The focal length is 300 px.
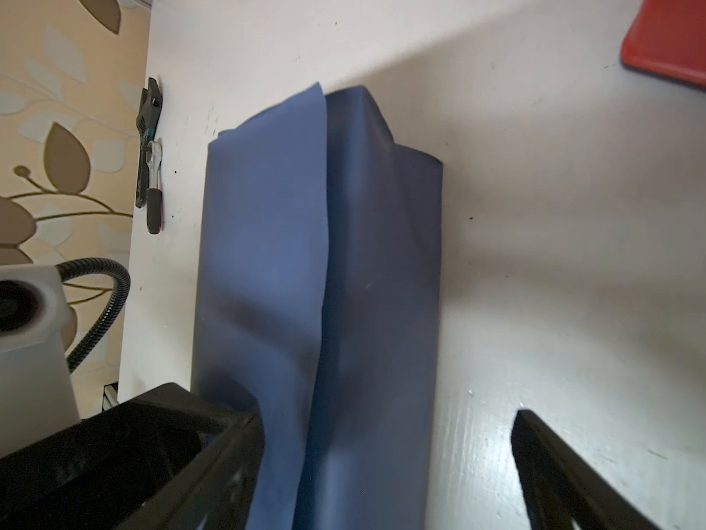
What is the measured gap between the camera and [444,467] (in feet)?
0.523

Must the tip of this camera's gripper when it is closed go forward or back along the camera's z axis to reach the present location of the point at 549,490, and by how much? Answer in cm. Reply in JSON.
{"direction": "back", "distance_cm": 1.8}

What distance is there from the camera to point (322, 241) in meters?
0.116

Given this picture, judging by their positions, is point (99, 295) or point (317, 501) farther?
point (99, 295)

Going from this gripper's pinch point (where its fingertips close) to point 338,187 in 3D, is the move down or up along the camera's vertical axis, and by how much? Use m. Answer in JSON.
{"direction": "up", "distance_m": 0.078}

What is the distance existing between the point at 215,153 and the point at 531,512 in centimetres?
20.1

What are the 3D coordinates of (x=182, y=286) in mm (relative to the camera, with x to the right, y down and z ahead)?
(-223, 26, 424)

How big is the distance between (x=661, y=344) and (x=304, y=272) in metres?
0.140

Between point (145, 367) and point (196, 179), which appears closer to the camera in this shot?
point (196, 179)

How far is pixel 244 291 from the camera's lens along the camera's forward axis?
0.149m

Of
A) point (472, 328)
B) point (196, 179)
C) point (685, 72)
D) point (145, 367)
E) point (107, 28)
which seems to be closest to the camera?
point (685, 72)

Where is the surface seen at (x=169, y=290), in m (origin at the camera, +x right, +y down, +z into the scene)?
(-0.257, 0.033, 0.456)

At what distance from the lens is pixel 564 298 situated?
0.121m

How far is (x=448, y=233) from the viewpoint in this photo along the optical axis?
16.0 cm

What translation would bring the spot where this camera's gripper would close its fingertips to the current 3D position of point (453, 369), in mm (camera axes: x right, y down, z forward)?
(45, 5, 62)

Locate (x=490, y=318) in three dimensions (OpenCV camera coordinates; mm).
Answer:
(70, 25, 144)

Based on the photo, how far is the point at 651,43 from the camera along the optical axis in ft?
0.301

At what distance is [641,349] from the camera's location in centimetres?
10.3

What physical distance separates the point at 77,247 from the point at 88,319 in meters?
0.131

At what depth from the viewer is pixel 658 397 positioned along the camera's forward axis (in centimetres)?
10.0

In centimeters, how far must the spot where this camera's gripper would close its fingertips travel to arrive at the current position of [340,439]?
3.2

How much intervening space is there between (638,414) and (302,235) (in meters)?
0.148

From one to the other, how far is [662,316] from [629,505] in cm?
7.6

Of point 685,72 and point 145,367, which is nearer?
point 685,72

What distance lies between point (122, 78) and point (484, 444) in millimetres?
820

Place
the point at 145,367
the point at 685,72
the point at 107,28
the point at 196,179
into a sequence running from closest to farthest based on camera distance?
the point at 685,72
the point at 196,179
the point at 145,367
the point at 107,28

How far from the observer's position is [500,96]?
0.467ft
